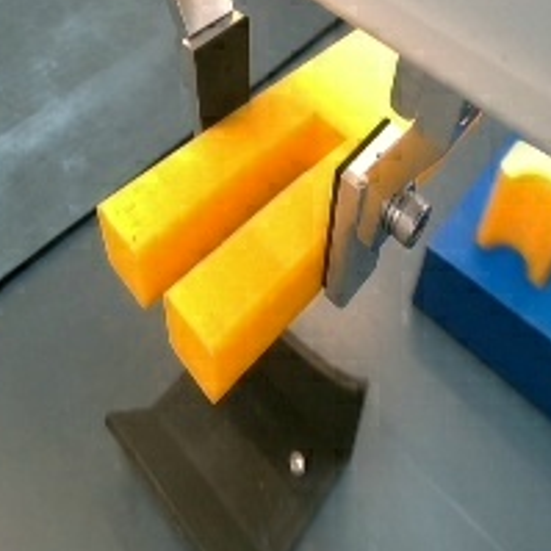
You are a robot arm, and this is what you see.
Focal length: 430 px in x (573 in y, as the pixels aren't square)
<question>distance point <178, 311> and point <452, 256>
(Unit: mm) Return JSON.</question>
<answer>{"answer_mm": 247}</answer>
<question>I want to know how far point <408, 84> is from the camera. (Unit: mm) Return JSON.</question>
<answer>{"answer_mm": 109}</answer>
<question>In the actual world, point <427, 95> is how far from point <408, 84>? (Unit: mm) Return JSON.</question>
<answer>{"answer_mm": 6}</answer>
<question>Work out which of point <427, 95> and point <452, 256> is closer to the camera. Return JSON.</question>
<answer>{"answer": "point <427, 95>"}</answer>
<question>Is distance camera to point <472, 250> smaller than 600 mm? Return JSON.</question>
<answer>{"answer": true}</answer>
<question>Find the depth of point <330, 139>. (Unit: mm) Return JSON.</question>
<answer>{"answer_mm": 162}</answer>
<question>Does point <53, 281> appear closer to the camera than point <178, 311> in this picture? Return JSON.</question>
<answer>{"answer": false}</answer>
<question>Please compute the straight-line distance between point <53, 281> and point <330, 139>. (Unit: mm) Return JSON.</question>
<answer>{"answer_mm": 299}</answer>
